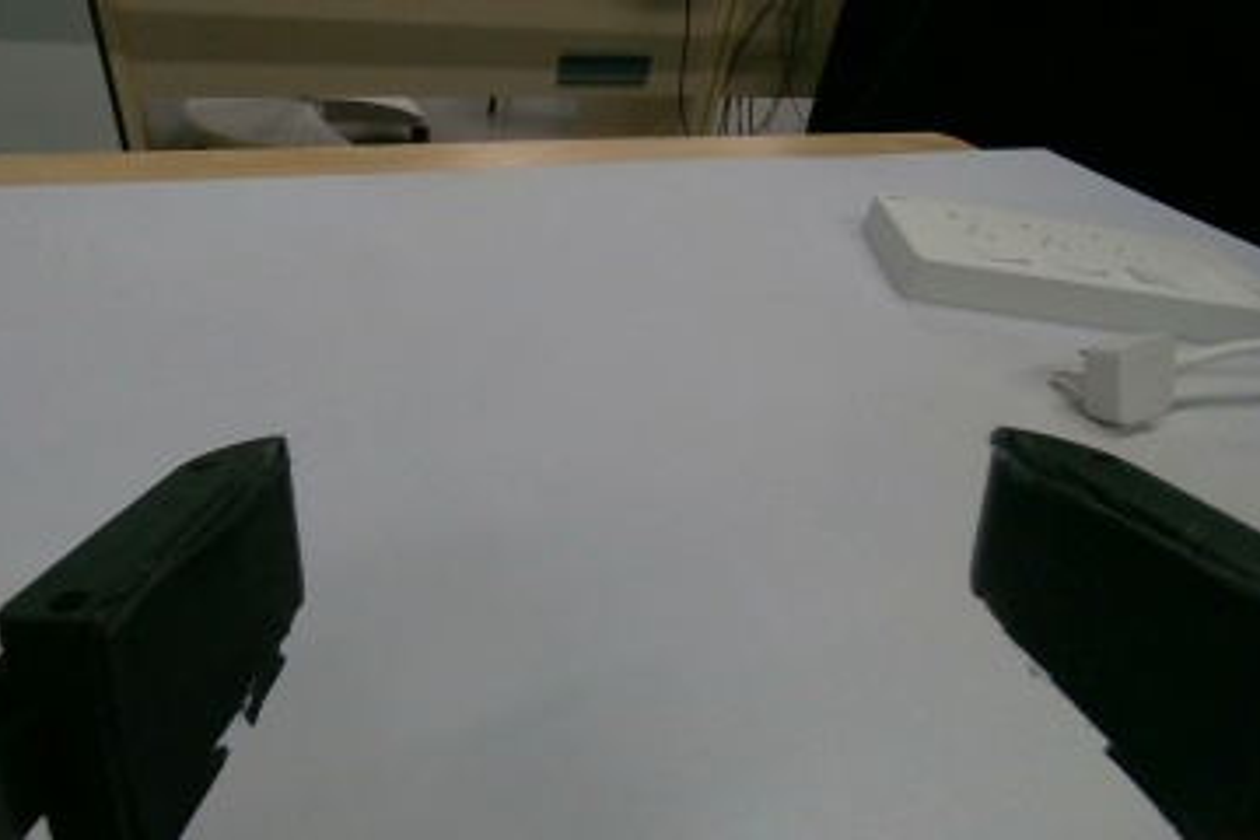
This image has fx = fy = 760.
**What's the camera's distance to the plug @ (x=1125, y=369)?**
320mm

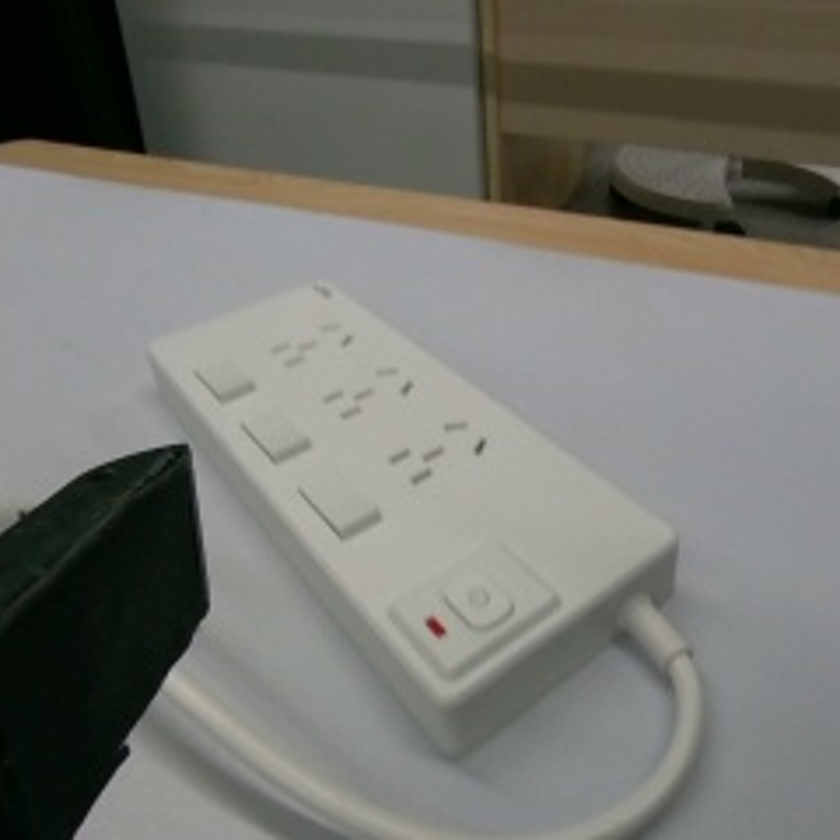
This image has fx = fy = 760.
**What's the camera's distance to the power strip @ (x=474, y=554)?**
212mm

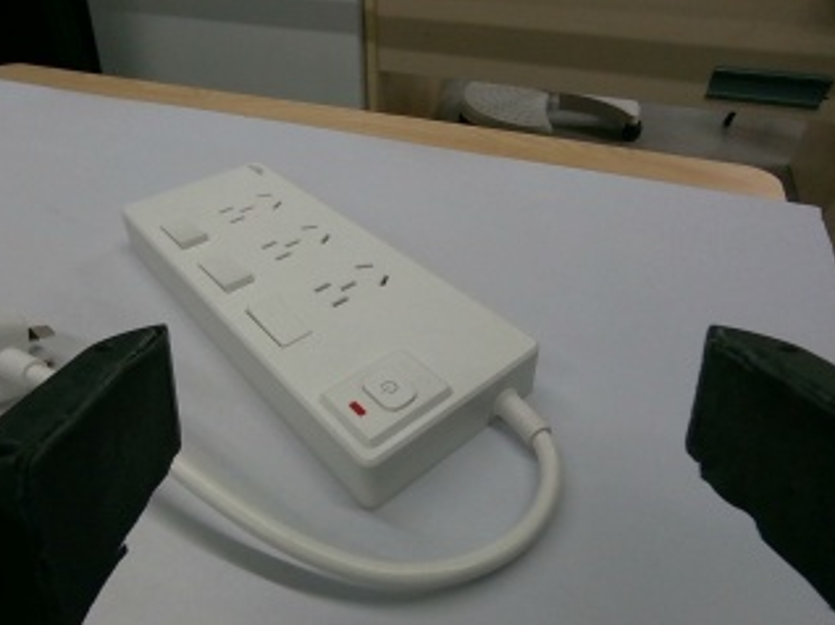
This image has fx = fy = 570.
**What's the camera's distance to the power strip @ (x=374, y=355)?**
210mm

